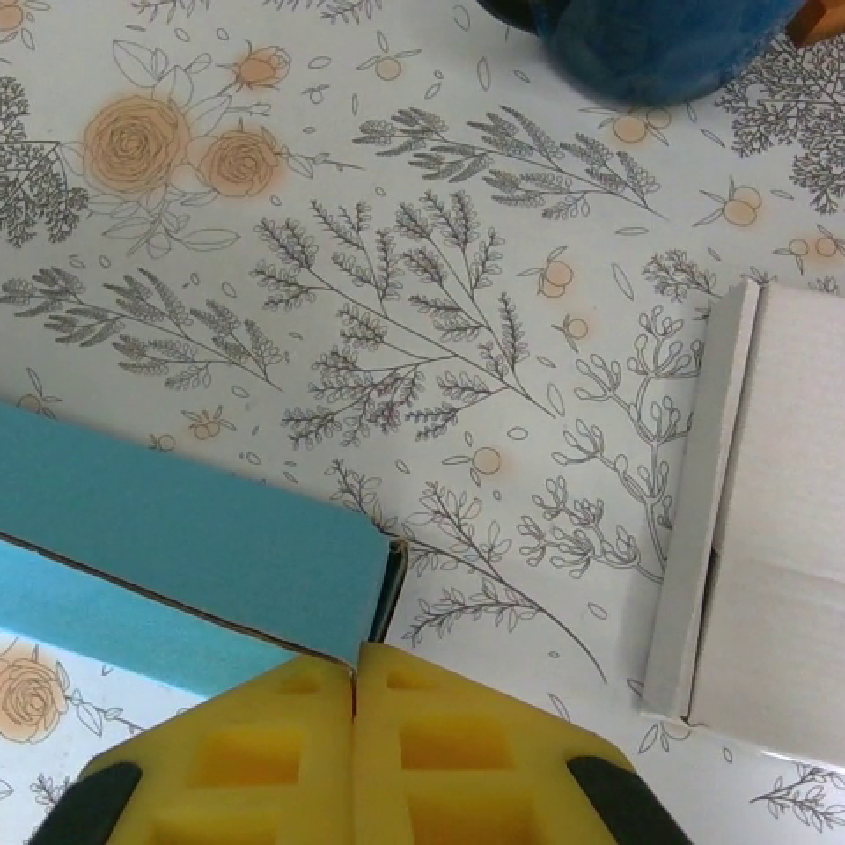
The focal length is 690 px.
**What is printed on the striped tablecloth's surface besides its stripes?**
It isn't striped; it has a botanical print.

**How far away along the pointing direction is the white carton at [814, 530] from the gripper fingertips in metres?**
Around 0.087 m

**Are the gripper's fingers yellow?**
Yes, they are yellow.

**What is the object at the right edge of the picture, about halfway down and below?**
It is a white cardboard box.

**gripper to the white carton at [814, 530]: go left or go right?**
Right

